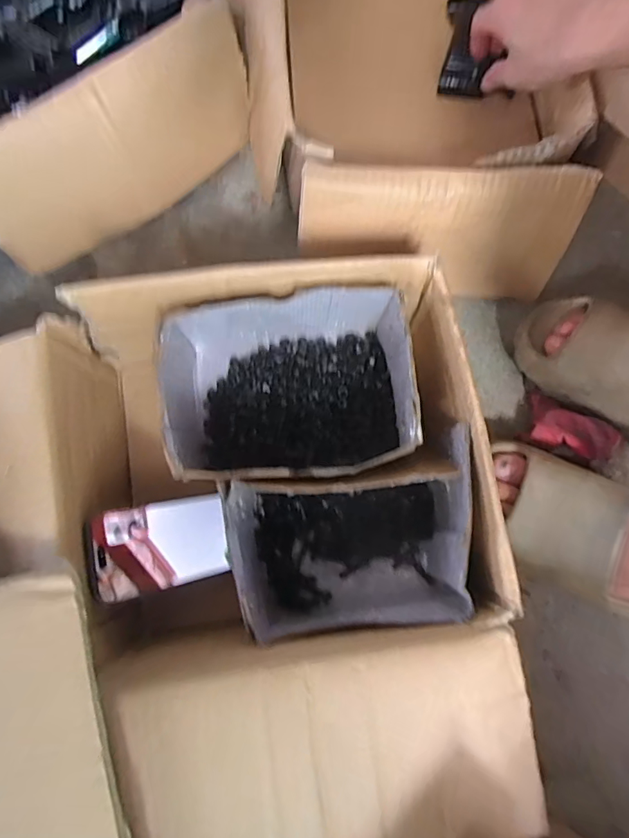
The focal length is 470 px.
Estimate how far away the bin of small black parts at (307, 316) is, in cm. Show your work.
Edge pixels: (158, 383), (416, 383)
True span ≈ 23.8 cm
Span in the image = 416 - 158 = 258 px
Depth = focal length × true span / span in the image = 470 × 23.8 / 258 = 43.4 cm
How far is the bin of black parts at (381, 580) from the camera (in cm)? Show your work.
Edge pixels: (227, 547), (472, 520)
True span ≈ 21.7 cm
Span in the image = √((472 - 227)² + (547 - 520)²) = 246 px
Depth = focal length × true span / span in the image = 470 × 21.7 / 246 = 41.5 cm
